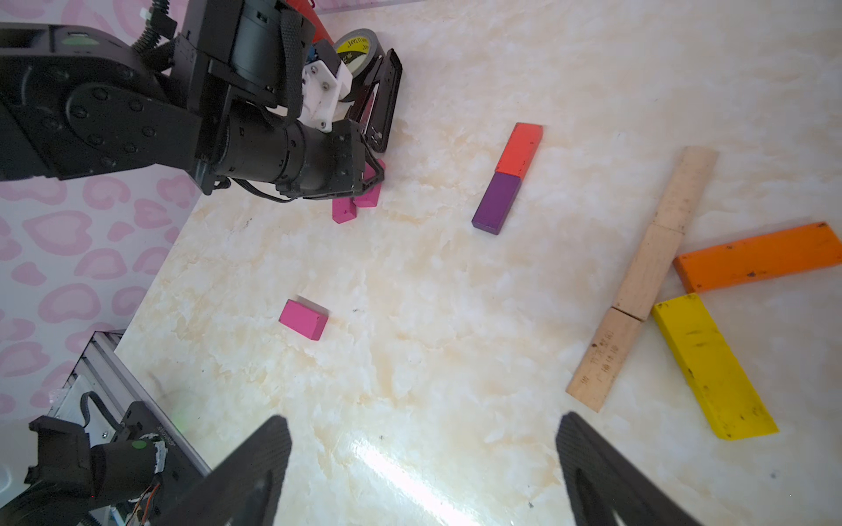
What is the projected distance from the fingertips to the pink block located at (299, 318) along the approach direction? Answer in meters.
0.231 meters
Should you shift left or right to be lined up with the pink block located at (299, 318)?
left
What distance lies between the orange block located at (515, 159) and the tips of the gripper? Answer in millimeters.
291 millimeters
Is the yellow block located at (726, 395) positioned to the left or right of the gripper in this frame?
right
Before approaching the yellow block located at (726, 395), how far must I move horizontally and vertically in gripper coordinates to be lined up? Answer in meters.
right 0.211 meters, down 0.078 meters
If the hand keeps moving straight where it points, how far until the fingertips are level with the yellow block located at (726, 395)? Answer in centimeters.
8.2 centimeters
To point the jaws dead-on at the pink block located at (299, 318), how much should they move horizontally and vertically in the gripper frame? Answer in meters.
left 0.146 meters, down 0.129 meters
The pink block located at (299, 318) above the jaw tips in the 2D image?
yes
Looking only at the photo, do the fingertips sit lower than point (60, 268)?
yes
